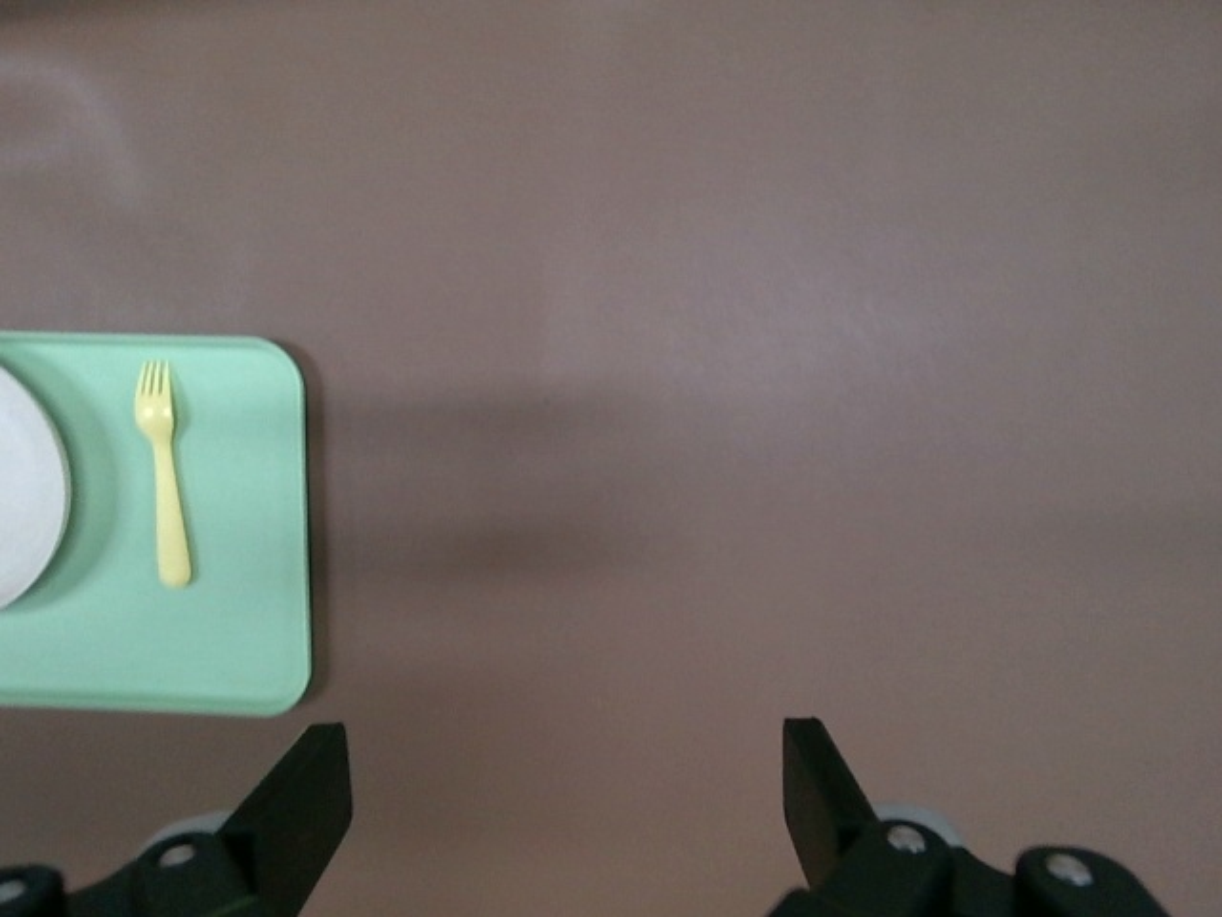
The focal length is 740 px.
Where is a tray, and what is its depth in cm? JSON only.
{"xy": [100, 639], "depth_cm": 53.0}
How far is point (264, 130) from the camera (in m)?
0.49
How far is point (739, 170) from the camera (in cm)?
47.7
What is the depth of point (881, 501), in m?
0.50
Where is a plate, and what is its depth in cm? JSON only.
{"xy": [31, 453], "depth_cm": 51.4}
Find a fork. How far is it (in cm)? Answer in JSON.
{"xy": [155, 392], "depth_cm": 50.4}
